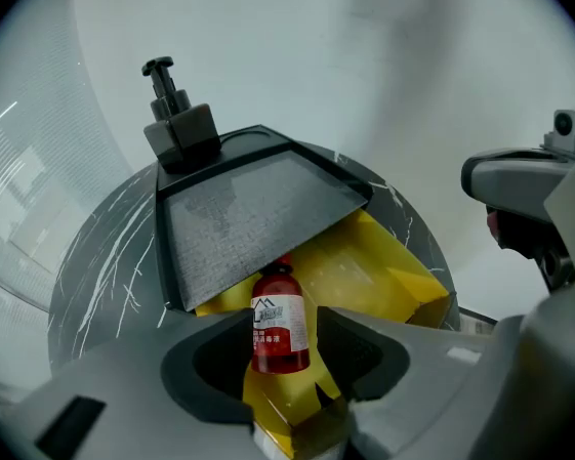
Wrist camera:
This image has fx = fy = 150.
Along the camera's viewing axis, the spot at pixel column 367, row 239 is 16.8 cm out.
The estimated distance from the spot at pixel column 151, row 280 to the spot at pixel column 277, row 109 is 54.2 cm.
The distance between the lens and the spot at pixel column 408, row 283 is 14.4 cm.
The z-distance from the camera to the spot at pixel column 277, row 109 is 41.9 cm.
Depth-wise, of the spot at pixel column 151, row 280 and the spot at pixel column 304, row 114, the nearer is the spot at pixel column 151, row 280.
